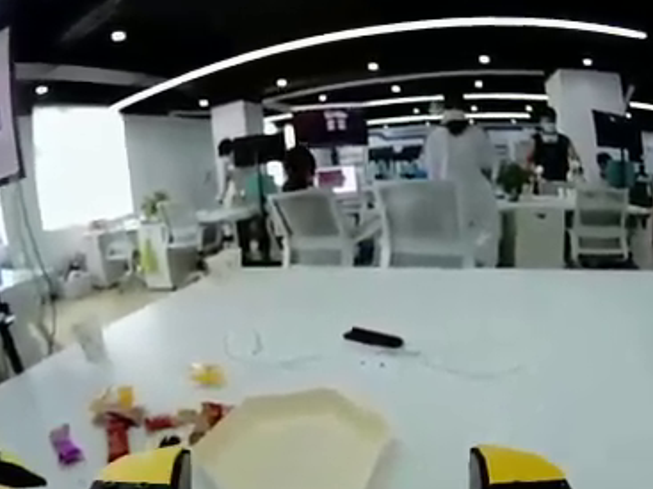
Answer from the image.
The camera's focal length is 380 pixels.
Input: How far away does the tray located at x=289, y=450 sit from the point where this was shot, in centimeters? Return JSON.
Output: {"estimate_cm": 39.1}
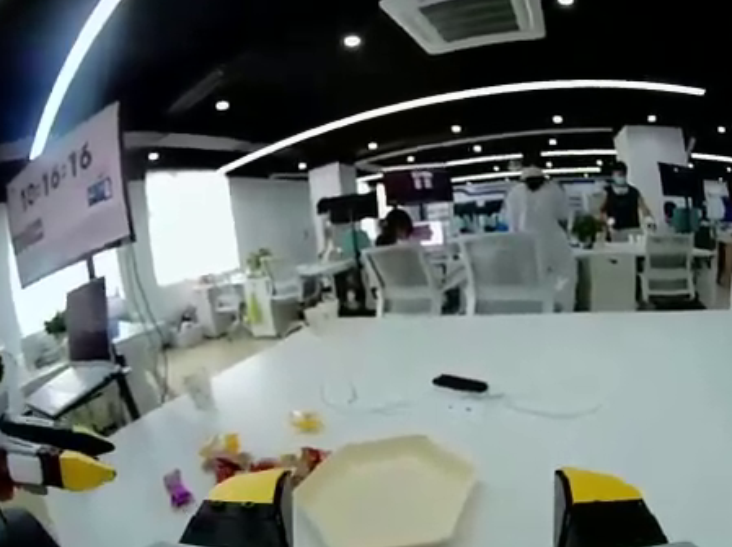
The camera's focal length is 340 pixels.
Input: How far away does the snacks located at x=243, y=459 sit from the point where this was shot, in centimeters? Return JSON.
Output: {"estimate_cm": 46.9}
